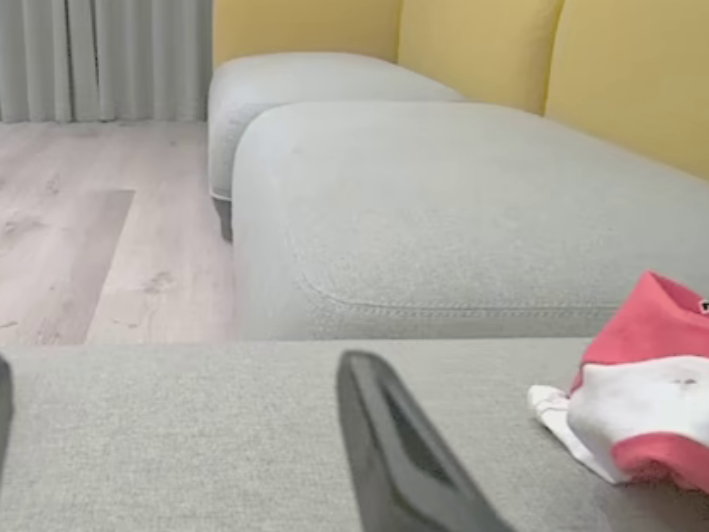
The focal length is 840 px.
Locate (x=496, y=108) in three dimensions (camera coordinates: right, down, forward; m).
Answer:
(0.244, -0.279, 1.590)

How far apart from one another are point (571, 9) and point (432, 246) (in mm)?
1085

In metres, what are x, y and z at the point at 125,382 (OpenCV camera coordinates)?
(-0.119, 0.061, 0.423)

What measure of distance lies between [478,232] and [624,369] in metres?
0.51

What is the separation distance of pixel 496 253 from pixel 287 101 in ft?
3.57

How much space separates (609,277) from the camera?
0.74m

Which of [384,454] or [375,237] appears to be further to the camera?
[375,237]

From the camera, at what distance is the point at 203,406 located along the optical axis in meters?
0.40

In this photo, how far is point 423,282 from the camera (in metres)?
0.71

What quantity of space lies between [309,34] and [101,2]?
1.18 m

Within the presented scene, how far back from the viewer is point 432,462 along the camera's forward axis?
0.09 meters

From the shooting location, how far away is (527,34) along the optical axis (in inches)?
72.63

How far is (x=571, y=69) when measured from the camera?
166.9 cm

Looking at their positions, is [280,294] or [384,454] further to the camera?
[280,294]

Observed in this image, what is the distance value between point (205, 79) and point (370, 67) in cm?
148.0

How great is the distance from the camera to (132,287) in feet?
5.37

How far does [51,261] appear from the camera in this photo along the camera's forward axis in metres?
1.76

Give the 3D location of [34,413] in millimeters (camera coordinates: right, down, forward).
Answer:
(-153, 71, 380)

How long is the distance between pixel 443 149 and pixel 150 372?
2.487ft

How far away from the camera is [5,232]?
193.7 cm
